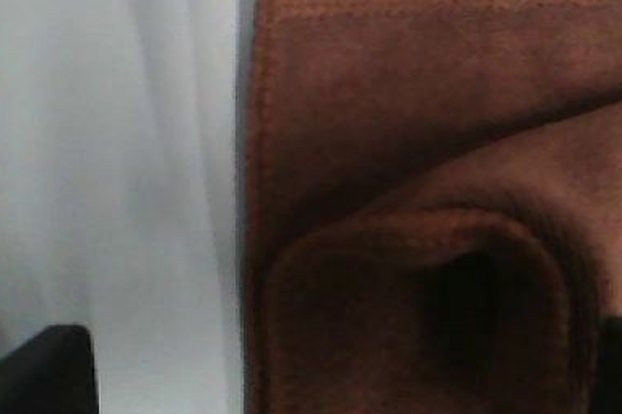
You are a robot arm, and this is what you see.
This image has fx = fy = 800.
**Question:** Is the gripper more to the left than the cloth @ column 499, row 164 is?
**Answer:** Yes.

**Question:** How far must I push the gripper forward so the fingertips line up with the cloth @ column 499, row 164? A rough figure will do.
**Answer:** 3 centimeters.

